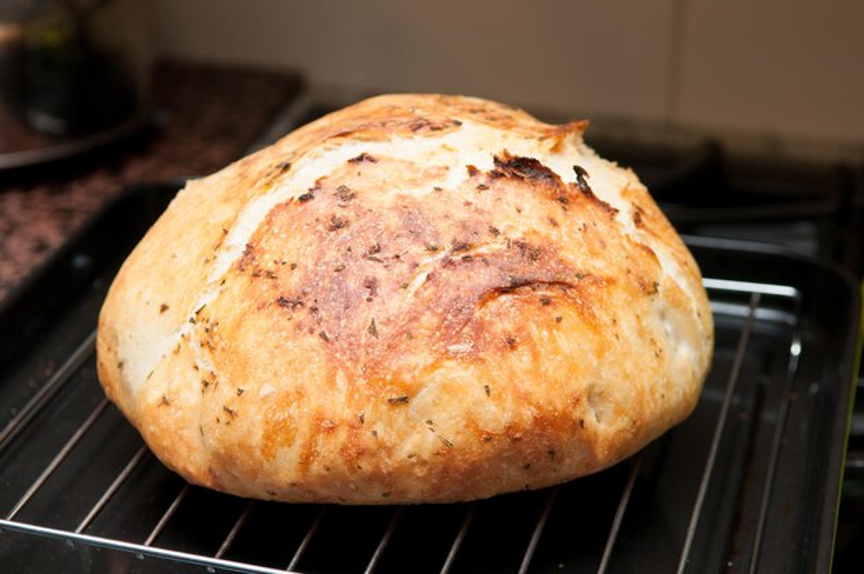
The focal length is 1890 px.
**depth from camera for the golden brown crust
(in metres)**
Along the camera's viewing axis, the golden brown crust is 0.699 m out.

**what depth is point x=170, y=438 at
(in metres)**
Point x=170, y=438 appears at a camera distance of 0.715 m.

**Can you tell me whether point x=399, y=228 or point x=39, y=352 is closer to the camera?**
Measured from the camera, the closer of point x=399, y=228 and point x=39, y=352 is point x=399, y=228.

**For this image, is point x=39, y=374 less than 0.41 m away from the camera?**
No

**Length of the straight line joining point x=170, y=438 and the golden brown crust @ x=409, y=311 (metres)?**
Between point x=170, y=438 and the golden brown crust @ x=409, y=311, the distance is 0.104 m.

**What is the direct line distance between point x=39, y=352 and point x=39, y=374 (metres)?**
Measured point to point, point x=39, y=352 and point x=39, y=374 are 0.019 m apart.

